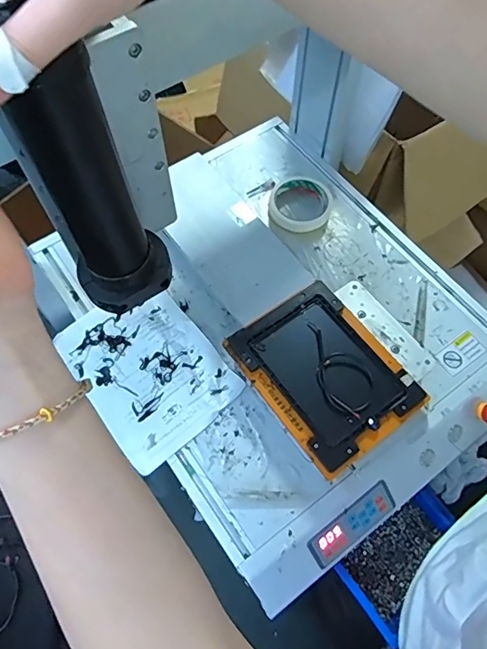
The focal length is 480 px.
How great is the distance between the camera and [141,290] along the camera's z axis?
42.2 centimetres

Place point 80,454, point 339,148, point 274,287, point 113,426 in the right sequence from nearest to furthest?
point 80,454
point 113,426
point 274,287
point 339,148

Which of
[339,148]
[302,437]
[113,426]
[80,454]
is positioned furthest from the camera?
[339,148]

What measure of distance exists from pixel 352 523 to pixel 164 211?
0.408 meters

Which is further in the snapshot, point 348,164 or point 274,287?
point 348,164

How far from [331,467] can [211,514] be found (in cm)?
14.7

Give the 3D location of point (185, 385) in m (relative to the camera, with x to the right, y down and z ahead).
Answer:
(-0.073, 0.076, 0.601)

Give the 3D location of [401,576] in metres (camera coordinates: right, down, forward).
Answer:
(0.213, 0.339, 0.646)

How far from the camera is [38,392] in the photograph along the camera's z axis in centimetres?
20.0

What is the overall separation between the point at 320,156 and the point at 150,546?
69.8 cm

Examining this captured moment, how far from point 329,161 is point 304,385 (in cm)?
42.0

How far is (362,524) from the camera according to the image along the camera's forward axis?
0.561 m

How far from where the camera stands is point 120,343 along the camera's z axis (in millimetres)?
630

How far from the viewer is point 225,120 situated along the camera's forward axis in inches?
40.91

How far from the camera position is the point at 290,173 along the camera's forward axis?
77.8 cm

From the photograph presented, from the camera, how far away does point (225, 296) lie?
0.649 m

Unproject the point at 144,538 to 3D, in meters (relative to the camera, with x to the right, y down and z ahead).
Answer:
(-0.047, 0.103, 0.230)

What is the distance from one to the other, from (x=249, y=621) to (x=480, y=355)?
465mm

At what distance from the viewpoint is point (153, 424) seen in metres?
0.587

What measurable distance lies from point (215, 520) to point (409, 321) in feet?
1.183

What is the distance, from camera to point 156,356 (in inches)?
24.41

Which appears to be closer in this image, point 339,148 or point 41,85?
point 41,85

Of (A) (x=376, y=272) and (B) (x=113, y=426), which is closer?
(B) (x=113, y=426)
